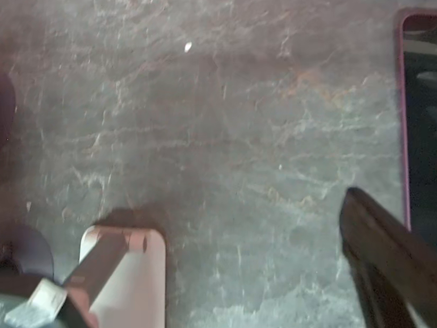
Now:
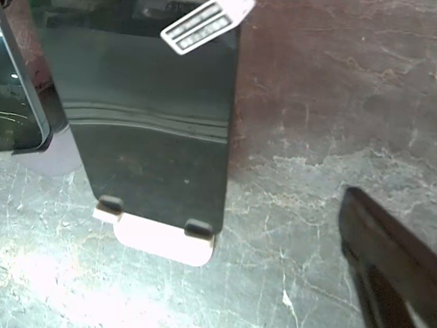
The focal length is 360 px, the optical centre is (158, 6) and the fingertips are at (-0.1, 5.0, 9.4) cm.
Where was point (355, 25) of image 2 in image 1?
[271, 154]
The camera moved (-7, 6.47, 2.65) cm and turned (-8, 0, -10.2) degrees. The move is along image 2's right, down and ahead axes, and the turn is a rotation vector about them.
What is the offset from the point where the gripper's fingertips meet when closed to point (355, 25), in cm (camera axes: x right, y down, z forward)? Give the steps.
In image 1: (271, 154)
Lens distortion: small
Without the rotation = (271, 154) rotated by (8, 0, 10.2) degrees = (243, 115)
Shift in x = 243 − 355 = -112 px
Pixels from centre = 243 − 158 = 85 px
Depth = (focal length × move right − pixels from centre × move ahead) / shift = (360 × (-7) − 85 × 2.65) / (-112) = (-2520 − 225.25) / (-112) = -2745.25 / (-112) = 24.5 cm
Right of the camera = (x − centre x) × depth / focal length = (355 − 158) × 24.5 / 360 = 13.4 cm
Down from the camera = (y − centre y) × depth / focal length = (25 − 6) × 24.5 / 360 = 1.3 cm
Offset = (right, down, depth) − fingertips = (13.4, 1.3, 24.5) − (-0.1, 5.0, 9.4) = (13.5, -3.7, 15.1) cm
Would closing now pinch that exact spot? no
